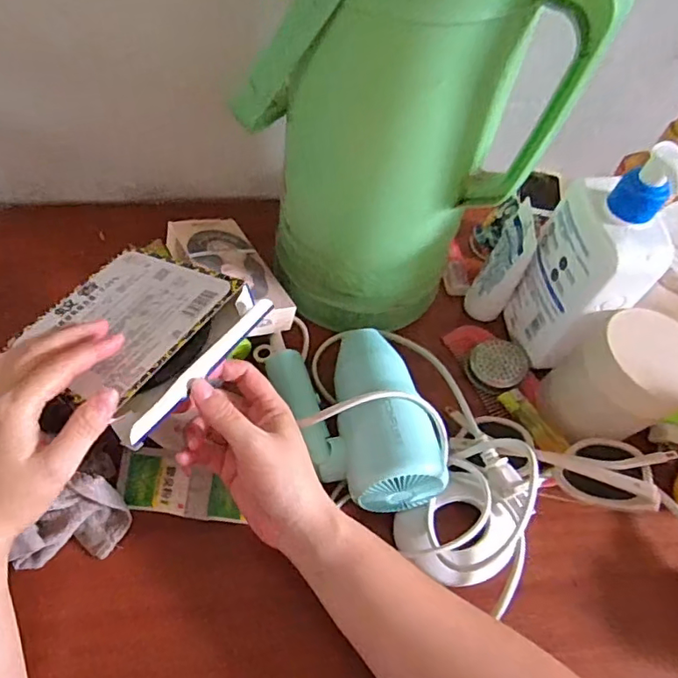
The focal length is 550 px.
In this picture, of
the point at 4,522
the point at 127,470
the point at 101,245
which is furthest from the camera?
the point at 101,245

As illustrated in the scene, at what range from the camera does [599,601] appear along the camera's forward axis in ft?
1.33

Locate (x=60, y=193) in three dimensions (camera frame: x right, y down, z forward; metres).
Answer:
(-0.294, -0.149, 0.568)

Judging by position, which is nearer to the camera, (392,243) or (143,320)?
(143,320)

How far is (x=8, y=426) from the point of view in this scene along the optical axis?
296mm

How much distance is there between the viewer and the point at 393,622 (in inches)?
12.68

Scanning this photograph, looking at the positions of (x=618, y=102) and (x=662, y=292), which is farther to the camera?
(x=618, y=102)

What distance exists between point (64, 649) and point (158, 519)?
10.9cm

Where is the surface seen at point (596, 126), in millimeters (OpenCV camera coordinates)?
(234, -193, 590)

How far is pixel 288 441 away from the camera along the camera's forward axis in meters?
0.35

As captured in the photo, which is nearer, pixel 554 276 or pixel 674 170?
pixel 674 170

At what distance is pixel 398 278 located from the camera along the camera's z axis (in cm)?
46.2

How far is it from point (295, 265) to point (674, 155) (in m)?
0.27

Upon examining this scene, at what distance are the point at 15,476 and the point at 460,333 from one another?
1.225 ft

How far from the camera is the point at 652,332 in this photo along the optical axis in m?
0.43

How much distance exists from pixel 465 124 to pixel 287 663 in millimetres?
386

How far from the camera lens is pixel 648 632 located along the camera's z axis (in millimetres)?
402

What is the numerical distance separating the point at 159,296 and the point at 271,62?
169 millimetres

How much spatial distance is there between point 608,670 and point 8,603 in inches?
15.88

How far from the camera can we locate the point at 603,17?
1.005 feet

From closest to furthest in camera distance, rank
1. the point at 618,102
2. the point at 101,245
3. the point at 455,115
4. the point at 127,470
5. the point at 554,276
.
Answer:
1. the point at 455,115
2. the point at 127,470
3. the point at 554,276
4. the point at 101,245
5. the point at 618,102

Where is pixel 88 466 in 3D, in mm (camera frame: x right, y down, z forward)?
(-189, 96, 385)

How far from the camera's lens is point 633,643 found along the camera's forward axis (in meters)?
0.40
